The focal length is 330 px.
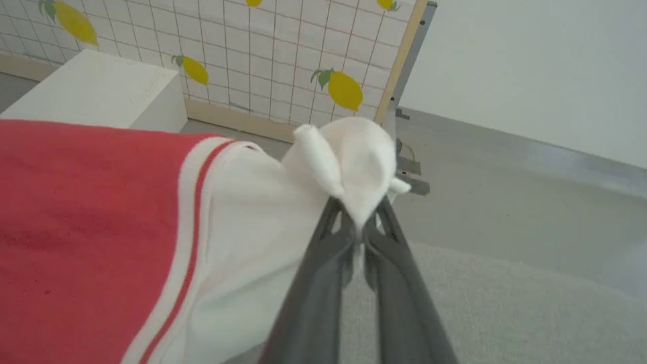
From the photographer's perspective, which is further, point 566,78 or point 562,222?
point 562,222

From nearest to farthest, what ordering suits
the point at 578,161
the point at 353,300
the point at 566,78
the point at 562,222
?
the point at 353,300 < the point at 566,78 < the point at 562,222 < the point at 578,161

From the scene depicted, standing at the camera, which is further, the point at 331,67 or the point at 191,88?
the point at 191,88

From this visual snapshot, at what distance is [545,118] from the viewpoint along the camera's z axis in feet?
2.892

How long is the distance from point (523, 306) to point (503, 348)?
0.173 ft

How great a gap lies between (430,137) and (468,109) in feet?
0.461

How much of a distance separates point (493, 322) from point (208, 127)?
77.0 cm

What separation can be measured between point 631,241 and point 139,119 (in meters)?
1.264

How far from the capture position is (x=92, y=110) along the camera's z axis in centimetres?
64.3

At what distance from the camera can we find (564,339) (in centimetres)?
28.0

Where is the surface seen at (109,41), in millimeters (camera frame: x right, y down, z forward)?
(-467, -307, 728)

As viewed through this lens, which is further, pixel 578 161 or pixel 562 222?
pixel 578 161

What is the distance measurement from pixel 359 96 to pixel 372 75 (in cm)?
6.1

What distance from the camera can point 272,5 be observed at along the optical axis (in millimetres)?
602

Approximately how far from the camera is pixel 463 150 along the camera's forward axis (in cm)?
98.0

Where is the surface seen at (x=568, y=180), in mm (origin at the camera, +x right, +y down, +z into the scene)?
(761, -2, 969)

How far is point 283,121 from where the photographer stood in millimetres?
818

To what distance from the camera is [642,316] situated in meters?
0.322

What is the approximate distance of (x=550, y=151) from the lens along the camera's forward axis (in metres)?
1.043

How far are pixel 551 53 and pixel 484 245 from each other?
494 millimetres

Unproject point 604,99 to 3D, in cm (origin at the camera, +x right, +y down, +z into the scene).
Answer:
(74.6, -21.7, 80.1)

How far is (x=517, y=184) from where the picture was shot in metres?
0.928

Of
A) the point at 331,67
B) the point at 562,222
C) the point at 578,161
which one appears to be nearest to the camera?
the point at 331,67
